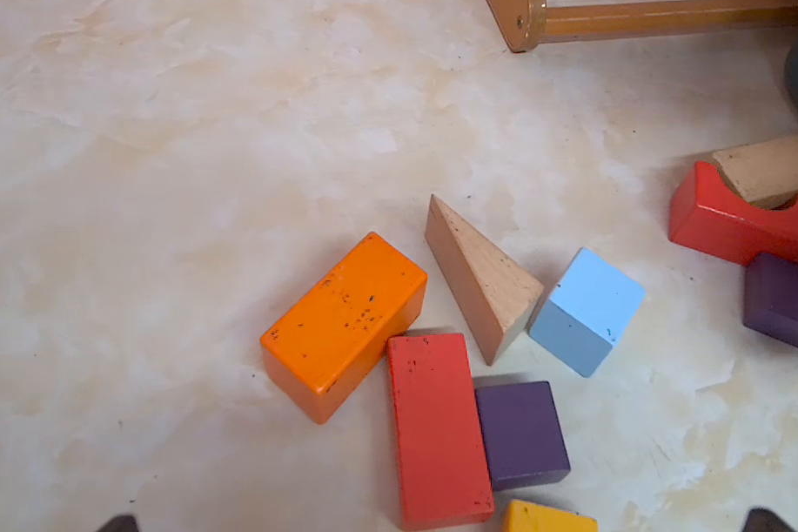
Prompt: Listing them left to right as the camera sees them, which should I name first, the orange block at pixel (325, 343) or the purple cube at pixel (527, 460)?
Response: the orange block

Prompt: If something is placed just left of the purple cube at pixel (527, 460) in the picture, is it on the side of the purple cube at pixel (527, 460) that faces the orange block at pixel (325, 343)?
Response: yes

